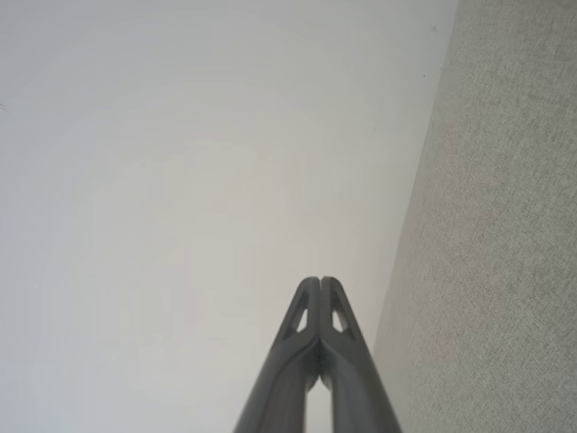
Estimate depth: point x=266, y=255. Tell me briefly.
26.1 in, roughly.
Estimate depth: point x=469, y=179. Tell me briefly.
9.6 in, roughly.
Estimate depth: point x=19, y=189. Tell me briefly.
24.0 in, roughly.
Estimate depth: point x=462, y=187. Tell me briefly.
9.9 in, roughly.
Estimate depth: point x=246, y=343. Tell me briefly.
29.5 in, roughly.
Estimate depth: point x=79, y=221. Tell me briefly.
25.0 in, roughly.
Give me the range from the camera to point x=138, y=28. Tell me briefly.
It's 20.0 in away.
